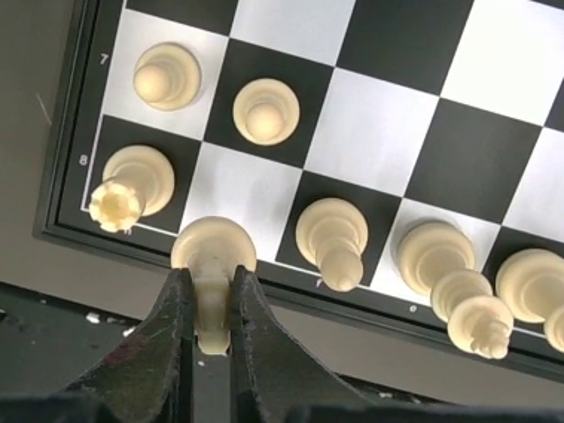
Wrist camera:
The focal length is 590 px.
**Question:** Camera-wise, the spot at x=203, y=362 or the spot at x=235, y=201, which is closer?
**Answer:** spot at x=203, y=362

**Question:** Camera-wise, the spot at x=479, y=219 or the spot at x=115, y=206, which is closer?
**Answer:** spot at x=115, y=206

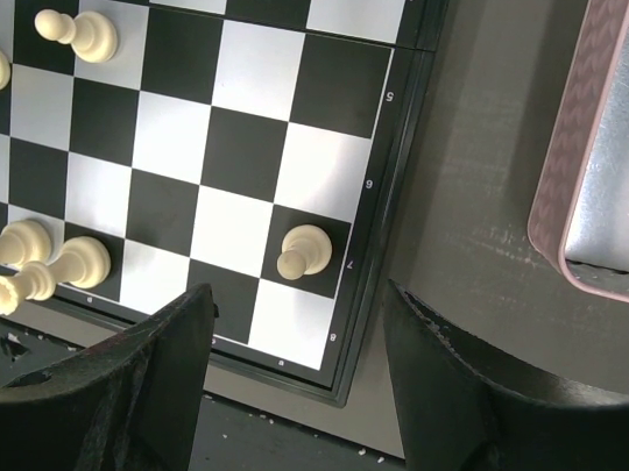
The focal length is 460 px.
**Question:** Camera-wise, the spot at x=436, y=315 or the spot at x=381, y=207, which is closer?
**Answer:** spot at x=436, y=315

**Question:** Camera-wise, the spot at x=428, y=7 or the spot at x=393, y=322, which is closer?
**Answer:** spot at x=393, y=322

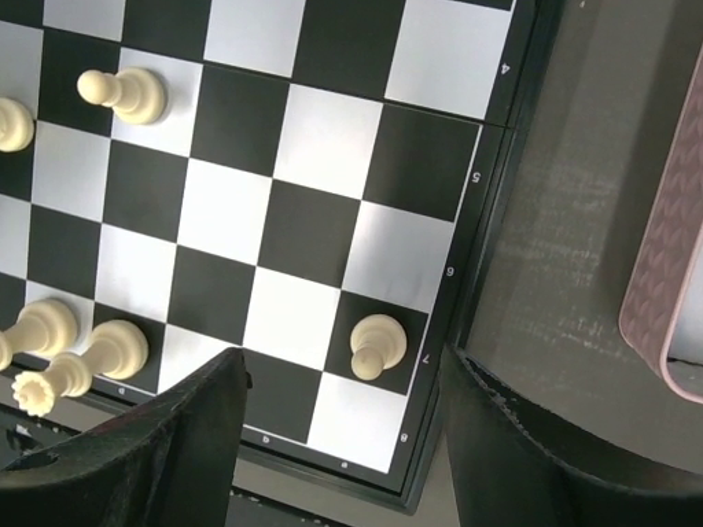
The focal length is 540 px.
**Question:** Camera-wise, the spot at x=106, y=450 or the spot at x=321, y=504, which is closer?
**Answer:** spot at x=106, y=450

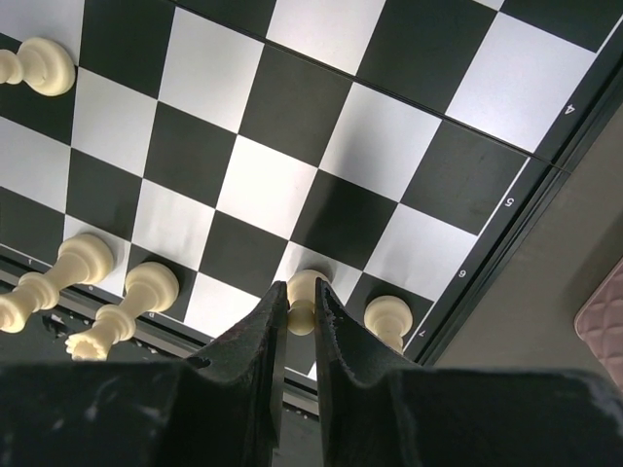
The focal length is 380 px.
**Question:** Camera-wise, the spot at x=89, y=143 or the spot at x=299, y=51, which is closer?
**Answer:** spot at x=299, y=51

